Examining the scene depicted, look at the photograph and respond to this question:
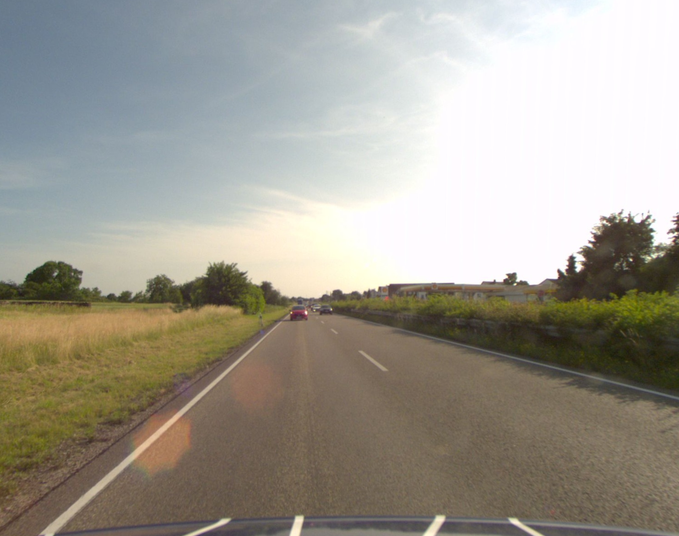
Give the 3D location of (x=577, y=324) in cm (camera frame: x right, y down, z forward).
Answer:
(538, 137, 1015)

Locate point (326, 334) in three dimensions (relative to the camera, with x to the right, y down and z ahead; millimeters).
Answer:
(-872, 3583, 21937)

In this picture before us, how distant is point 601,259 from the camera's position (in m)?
37.4

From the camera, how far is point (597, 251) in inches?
1503

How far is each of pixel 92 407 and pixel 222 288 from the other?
47.9 metres

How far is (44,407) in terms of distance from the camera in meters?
6.99

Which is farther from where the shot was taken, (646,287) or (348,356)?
(646,287)

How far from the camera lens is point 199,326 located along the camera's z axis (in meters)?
26.2

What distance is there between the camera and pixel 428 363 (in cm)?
1114

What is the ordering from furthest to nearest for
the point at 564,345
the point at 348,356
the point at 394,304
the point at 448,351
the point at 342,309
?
the point at 342,309 > the point at 394,304 > the point at 448,351 > the point at 348,356 > the point at 564,345

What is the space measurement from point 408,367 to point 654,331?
4.82m

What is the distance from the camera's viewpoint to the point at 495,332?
46.9 ft

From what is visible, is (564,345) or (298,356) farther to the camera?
(298,356)

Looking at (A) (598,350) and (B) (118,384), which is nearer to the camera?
(B) (118,384)

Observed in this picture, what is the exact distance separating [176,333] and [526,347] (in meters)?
16.7

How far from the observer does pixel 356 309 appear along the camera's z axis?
5033 cm

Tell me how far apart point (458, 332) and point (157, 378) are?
12709 millimetres

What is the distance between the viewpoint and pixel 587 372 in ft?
29.6

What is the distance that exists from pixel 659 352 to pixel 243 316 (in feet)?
138

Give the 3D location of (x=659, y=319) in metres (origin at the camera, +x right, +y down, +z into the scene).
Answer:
(6.27, 1.09, 8.91)

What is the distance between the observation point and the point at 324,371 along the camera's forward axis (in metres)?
10.0

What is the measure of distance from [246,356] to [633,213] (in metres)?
35.1

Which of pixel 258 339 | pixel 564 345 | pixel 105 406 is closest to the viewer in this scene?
pixel 105 406
